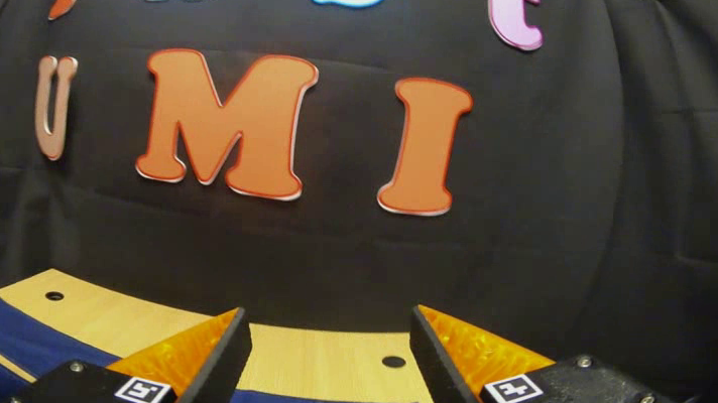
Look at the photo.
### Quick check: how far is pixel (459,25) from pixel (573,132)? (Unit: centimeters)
about 39.4 cm

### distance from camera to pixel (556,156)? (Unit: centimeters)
about 65.5 cm

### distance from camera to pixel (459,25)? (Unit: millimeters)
about 565 mm

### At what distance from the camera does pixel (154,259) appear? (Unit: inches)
about 24.4 in

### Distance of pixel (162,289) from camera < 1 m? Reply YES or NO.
YES

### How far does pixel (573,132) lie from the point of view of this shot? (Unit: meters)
about 0.643 m

